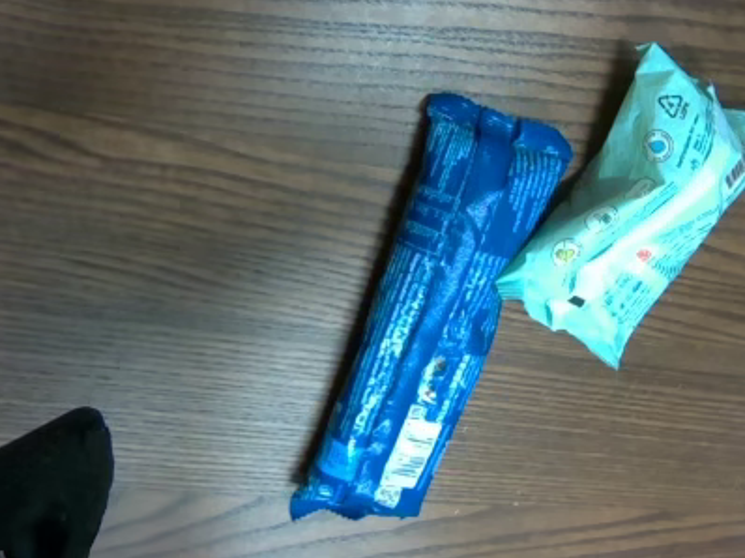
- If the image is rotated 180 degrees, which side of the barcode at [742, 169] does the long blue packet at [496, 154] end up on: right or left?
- Right.
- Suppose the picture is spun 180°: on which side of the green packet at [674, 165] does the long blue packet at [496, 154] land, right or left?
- Right.
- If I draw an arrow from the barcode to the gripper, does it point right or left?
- Left.
